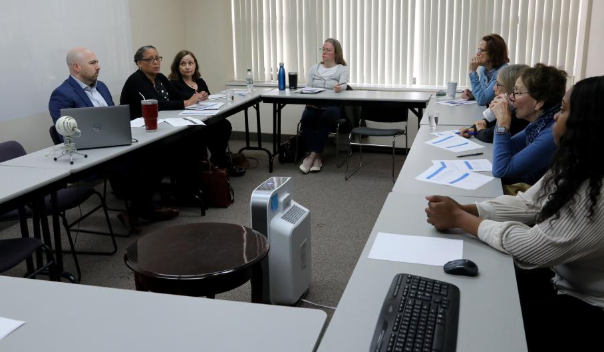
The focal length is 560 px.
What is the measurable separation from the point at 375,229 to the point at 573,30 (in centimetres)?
477

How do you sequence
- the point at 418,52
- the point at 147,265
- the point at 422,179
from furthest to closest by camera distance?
the point at 418,52 > the point at 422,179 > the point at 147,265

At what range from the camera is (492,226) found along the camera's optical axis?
72.5 inches

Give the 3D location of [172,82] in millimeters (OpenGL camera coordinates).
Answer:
(-1198, 863, -5231)

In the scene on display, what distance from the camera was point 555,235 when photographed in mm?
1655

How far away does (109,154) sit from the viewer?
3305mm

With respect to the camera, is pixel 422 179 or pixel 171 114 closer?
pixel 422 179

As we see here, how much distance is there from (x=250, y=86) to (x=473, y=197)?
12.3ft

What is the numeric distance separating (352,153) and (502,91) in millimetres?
2915

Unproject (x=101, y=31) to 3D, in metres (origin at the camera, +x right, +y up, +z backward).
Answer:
(-1.87, 1.35, -5.27)

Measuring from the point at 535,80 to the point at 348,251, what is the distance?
1.58 meters

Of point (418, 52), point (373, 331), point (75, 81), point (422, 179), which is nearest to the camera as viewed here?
point (373, 331)

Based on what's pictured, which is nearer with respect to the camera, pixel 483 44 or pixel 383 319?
pixel 383 319

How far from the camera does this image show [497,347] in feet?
4.21

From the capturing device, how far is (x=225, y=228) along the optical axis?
7.96ft

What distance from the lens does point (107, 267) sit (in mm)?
3550

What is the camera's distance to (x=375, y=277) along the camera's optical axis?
5.42 ft

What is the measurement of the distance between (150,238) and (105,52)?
11.7 ft

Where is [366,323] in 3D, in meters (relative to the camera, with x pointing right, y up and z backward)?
(0.16, -0.36, -1.40)

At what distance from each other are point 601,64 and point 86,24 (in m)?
4.59

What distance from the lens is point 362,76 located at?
6580mm

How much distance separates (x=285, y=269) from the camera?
2.79 metres

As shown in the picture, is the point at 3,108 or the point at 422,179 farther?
the point at 3,108
